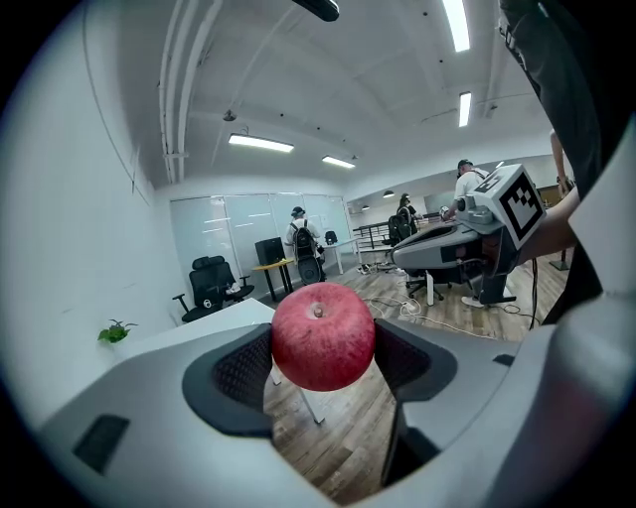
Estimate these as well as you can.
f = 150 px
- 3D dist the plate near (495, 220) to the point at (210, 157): Plate not visible
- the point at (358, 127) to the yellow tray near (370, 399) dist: Not in the image
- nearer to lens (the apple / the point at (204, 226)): The apple
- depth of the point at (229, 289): 8 feet
